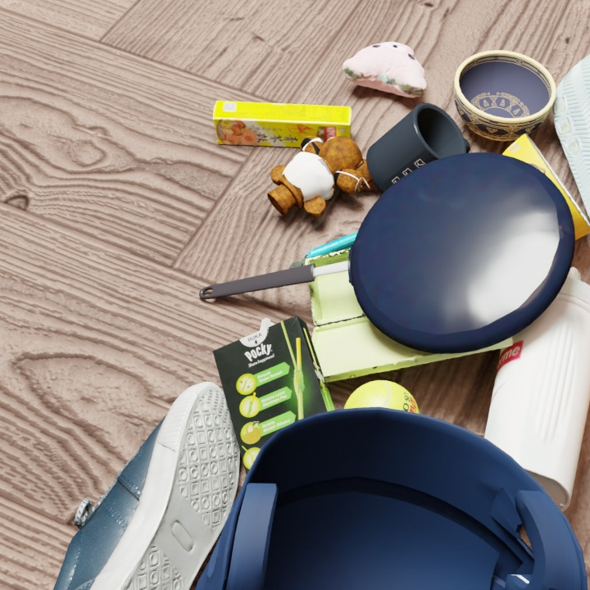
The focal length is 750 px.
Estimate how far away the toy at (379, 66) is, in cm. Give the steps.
Endpoints: (342, 64), (426, 85)
Physical size ≈ 10.2 cm
Size in the image = √((426 - 342)² + (85 - 64)²) = 87 px
Distance from the camera = focal length × physical size / size in the image = 750 × 10.2 / 87 = 87.9 cm
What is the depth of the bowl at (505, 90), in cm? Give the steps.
Endpoints: (453, 95), (555, 95)
Physical size ≈ 11.5 cm
Size in the image = 555 - 453 = 102 px
Distance from the camera = focal length × physical size / size in the image = 750 × 11.5 / 102 = 84.6 cm
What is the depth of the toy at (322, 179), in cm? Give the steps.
Endpoints: (270, 175), (370, 175)
Physical size ≈ 10.4 cm
Size in the image = 370 - 270 = 100 px
Distance from the camera = focal length × physical size / size in the image = 750 × 10.4 / 100 = 78.0 cm
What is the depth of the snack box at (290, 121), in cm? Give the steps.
Endpoints: (213, 122), (350, 128)
Physical size ≈ 15.0 cm
Size in the image = √((350 - 213)² + (128 - 122)²) = 137 px
Distance from the camera = focal length × physical size / size in the image = 750 × 15.0 / 137 = 82.1 cm
